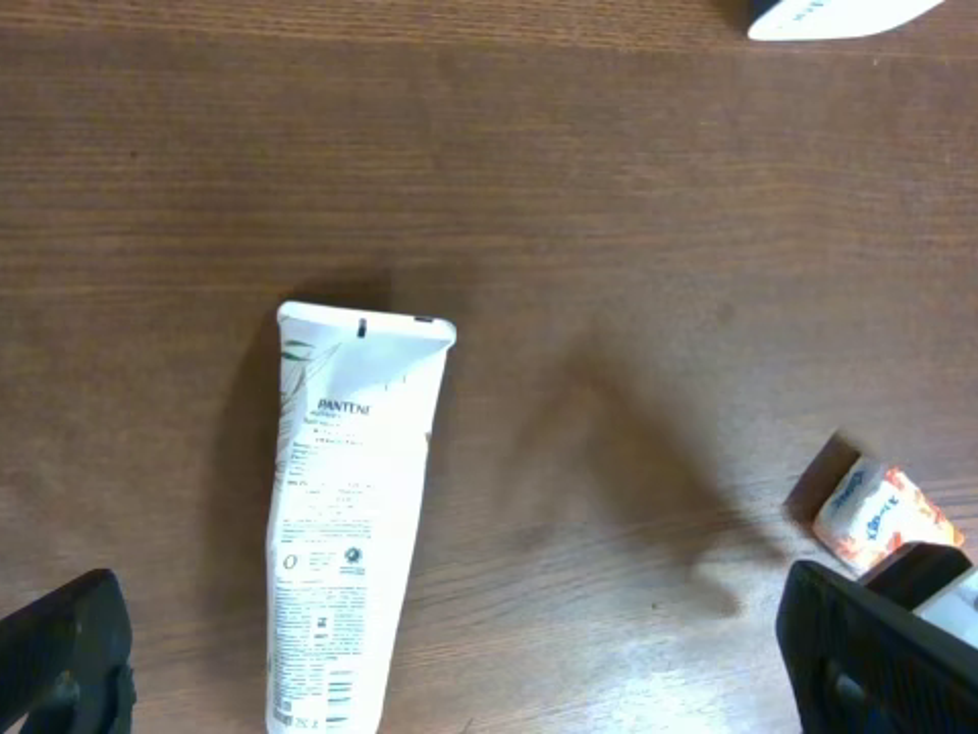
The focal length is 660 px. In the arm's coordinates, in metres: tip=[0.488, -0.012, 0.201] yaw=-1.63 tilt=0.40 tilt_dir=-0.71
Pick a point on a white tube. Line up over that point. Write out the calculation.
White tube: at (363, 357)
Where the gripper would land: (344, 392)
Offset right in the image ~ 0.008 m
Offset up in the image ~ 0.014 m
Image right, in the arm's axes = (cos(yaw), sin(yaw)) = (cos(-1.63), sin(-1.63)) = (-0.059, -0.998)
Image up, in the arm's axes = (-sin(yaw), cos(yaw)) = (0.998, -0.059)
Move = offset right * image right + offset up * image up = 0.008 * (-0.059, -0.998) + 0.014 * (0.998, -0.059) = (0.013, -0.009) m
Goal = tip + move = (0.488, -0.012) + (0.013, -0.009) = (0.501, -0.021) m
Length of the move = sqrt(0.013**2 + (-0.009)**2) = 0.016 m
Lined up before the move (within 0.02 m)? 0.016 < 0.02, so yes
